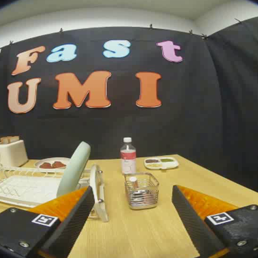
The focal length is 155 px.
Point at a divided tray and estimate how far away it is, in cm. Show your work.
Position in the image: (161, 162)
Endpoints: (144, 162), (178, 162)
Span in pixels = 178 − 144 = 34 px
Physical span ≈ 15.7 cm
Depth = focal length × physical span / span in pixels = 155 × 15.7 / 34 = 71.6 cm
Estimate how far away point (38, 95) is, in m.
0.785
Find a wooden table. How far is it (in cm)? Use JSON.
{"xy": [129, 238], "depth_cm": 23.9}
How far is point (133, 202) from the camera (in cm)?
34.1
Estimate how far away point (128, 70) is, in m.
0.820
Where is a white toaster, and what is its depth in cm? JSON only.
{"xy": [9, 152], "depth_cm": 54.4}
